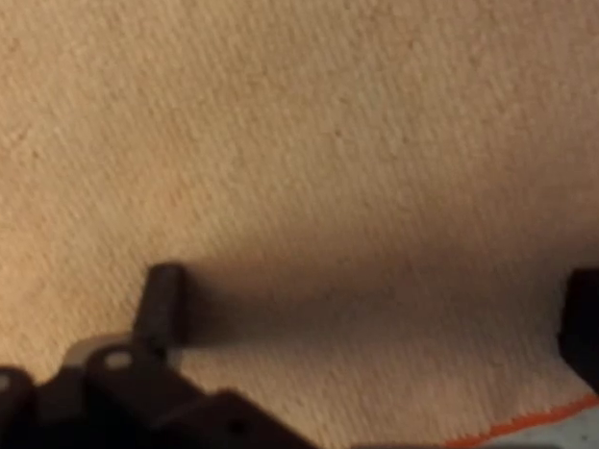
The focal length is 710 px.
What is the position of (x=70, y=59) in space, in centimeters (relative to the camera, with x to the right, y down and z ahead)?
(-4.7, -3.4, 14.1)

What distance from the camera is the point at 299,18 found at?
5.53 inches

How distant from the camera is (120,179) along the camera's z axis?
0.15 metres

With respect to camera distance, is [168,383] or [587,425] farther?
[587,425]

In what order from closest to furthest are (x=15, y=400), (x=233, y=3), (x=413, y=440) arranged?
(x=15, y=400)
(x=233, y=3)
(x=413, y=440)

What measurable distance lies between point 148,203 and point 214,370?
1.70 inches

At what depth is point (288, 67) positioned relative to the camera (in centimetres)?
14.4

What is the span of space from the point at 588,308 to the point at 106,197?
0.10 metres

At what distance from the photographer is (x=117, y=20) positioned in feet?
0.46

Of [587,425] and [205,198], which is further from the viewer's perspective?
[587,425]

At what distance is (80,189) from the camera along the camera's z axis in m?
0.15

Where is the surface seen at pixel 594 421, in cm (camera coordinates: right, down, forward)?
(6.9, 4.7, 17.7)

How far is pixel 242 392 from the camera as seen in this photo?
0.17 metres

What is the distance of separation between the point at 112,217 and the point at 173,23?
45 mm

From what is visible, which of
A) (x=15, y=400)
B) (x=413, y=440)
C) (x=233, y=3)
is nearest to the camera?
(x=15, y=400)

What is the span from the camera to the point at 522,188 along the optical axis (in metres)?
0.15

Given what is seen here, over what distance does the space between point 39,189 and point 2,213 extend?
0.036 feet

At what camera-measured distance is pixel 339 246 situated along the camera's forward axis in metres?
0.16

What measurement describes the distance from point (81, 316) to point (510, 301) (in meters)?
0.10

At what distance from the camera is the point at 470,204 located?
0.509ft

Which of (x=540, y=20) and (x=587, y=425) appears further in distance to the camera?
(x=587, y=425)

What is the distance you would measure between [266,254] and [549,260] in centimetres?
6.2

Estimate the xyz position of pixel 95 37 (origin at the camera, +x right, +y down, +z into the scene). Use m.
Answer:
(-0.042, -0.038, 0.140)
